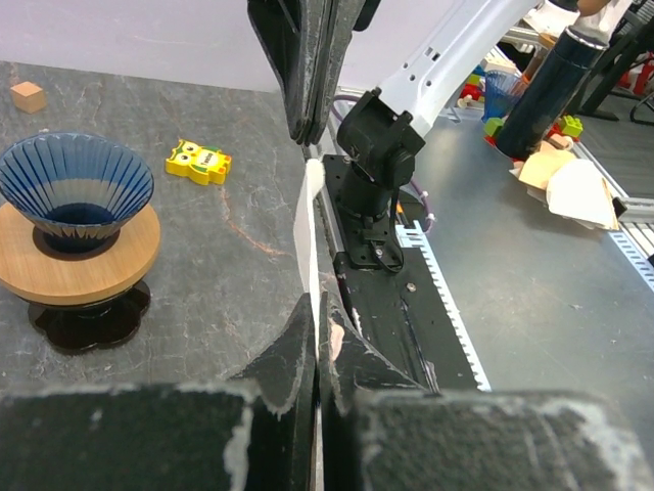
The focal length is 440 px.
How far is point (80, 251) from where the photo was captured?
0.318 meters

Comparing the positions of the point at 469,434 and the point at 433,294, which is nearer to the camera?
the point at 469,434

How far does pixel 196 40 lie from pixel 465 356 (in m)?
0.589

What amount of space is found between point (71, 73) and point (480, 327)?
2.110 feet

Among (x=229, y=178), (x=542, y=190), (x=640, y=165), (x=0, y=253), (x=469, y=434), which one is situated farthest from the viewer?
(x=640, y=165)

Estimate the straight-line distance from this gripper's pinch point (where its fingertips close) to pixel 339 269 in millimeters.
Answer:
357

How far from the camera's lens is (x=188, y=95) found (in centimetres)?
65.4

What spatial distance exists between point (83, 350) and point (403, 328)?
0.304 m

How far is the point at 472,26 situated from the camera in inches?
16.85

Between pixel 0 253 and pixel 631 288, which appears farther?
pixel 631 288

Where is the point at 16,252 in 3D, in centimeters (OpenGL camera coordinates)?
(-22.0, -0.5, -30.9)

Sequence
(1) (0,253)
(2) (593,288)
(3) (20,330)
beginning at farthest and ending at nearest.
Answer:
1. (2) (593,288)
2. (3) (20,330)
3. (1) (0,253)

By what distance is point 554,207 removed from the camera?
65.2cm

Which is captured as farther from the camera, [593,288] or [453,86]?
[593,288]

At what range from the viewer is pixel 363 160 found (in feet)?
1.567

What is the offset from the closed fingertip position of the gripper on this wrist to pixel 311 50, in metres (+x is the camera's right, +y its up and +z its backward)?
(-0.003, 0.090, -0.012)

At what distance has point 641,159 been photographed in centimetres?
287.1

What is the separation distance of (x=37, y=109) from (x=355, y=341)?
613 millimetres

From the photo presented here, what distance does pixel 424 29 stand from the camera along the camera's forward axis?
2.428ft

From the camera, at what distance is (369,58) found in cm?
76.4

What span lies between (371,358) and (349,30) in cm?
12.7

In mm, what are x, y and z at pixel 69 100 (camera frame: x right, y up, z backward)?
(-339, 191, -578)

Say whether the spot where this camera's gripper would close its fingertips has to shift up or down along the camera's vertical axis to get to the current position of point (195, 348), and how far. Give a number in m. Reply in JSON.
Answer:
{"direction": "down", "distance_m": 0.074}

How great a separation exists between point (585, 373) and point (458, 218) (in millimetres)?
246

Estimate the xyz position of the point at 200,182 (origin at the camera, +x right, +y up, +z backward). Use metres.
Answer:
(-0.153, 0.076, -0.537)

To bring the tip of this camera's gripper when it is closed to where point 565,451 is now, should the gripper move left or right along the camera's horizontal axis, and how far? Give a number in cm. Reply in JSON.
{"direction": "right", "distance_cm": 1.9}

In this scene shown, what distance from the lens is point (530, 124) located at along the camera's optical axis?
0.728 meters
